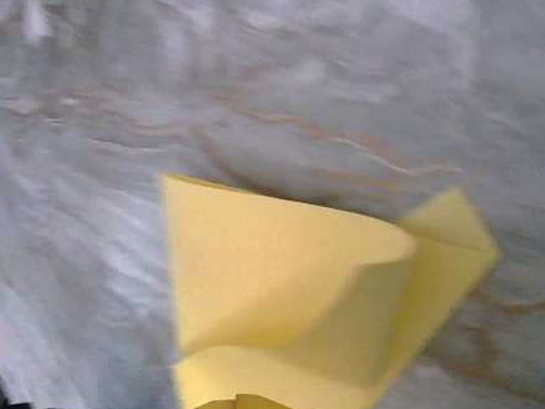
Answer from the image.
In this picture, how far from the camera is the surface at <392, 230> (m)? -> approximately 0.095 m
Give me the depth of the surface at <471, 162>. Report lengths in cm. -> approximately 8.5 cm
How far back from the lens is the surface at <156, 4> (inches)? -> approximately 5.3 in
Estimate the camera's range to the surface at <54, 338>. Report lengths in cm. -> approximately 24.7 cm
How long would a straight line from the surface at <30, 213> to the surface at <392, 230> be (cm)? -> approximately 20.0 cm
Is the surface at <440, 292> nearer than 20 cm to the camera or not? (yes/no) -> yes
